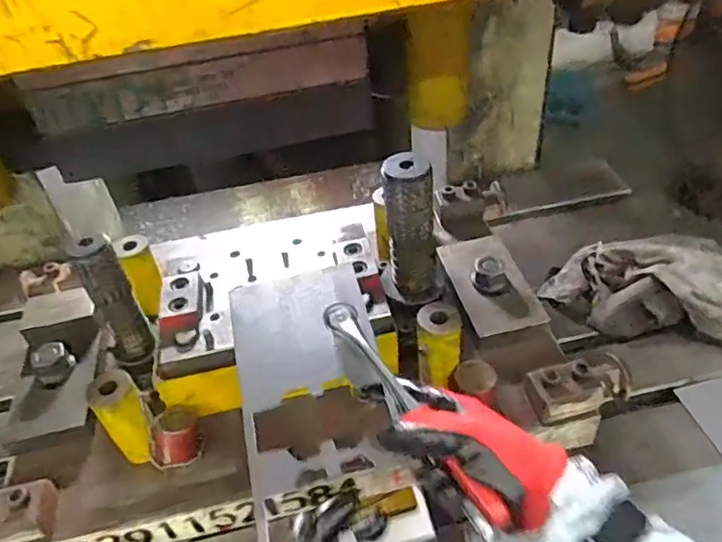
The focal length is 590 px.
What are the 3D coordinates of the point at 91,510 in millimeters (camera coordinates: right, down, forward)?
(-248, 221, 540)

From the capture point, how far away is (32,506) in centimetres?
50.4

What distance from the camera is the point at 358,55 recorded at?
38.4cm

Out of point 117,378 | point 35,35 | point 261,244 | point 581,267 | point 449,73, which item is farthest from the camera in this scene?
point 581,267

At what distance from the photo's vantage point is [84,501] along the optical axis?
544 mm

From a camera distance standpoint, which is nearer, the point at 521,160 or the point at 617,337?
the point at 617,337

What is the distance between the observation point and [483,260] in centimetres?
66.2

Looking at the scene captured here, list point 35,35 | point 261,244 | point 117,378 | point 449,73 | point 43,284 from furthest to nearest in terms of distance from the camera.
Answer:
point 43,284 → point 261,244 → point 117,378 → point 449,73 → point 35,35

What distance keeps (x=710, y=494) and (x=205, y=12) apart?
2.320 feet

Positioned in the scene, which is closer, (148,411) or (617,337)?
(148,411)

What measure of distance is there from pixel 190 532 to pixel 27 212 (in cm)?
68.0

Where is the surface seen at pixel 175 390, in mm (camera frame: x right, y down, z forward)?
(-177, 114, 559)

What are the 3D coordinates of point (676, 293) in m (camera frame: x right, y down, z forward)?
(0.416, 0.030, 0.772)

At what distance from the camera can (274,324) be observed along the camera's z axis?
1.718 feet

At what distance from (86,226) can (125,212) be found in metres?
0.368

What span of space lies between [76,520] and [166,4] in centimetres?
53.6

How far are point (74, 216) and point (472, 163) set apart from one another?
0.715 metres

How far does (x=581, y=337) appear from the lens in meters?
0.814

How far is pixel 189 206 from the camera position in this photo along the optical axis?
1455 millimetres

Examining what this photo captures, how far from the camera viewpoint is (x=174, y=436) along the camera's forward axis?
1.795 feet

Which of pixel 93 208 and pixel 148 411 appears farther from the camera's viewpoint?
pixel 93 208

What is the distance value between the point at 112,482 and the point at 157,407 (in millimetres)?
78

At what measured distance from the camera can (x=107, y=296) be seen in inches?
21.61
